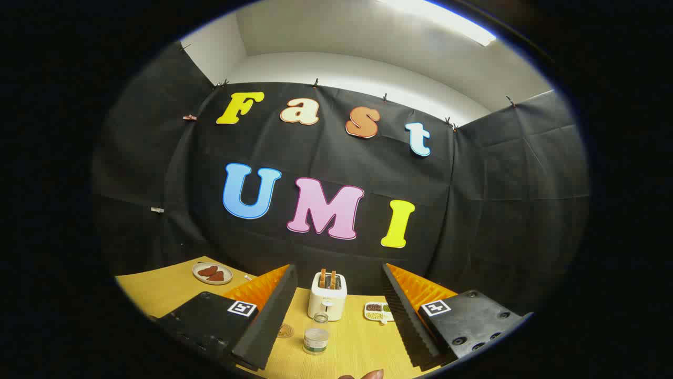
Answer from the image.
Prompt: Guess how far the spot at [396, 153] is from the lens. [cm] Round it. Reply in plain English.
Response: The spot at [396, 153] sits about 93 cm away.

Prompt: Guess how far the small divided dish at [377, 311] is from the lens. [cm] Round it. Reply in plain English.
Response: The small divided dish at [377, 311] sits about 51 cm away.

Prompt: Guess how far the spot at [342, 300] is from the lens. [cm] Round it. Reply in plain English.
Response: The spot at [342, 300] sits about 45 cm away.

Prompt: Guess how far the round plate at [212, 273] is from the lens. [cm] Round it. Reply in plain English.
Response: The round plate at [212, 273] sits about 54 cm away.

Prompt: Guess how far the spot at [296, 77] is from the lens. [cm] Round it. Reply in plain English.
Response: The spot at [296, 77] sits about 104 cm away.

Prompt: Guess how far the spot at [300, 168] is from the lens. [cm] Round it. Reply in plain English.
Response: The spot at [300, 168] sits about 84 cm away.

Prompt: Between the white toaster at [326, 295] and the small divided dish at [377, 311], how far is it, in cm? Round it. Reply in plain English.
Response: 25 cm or so.

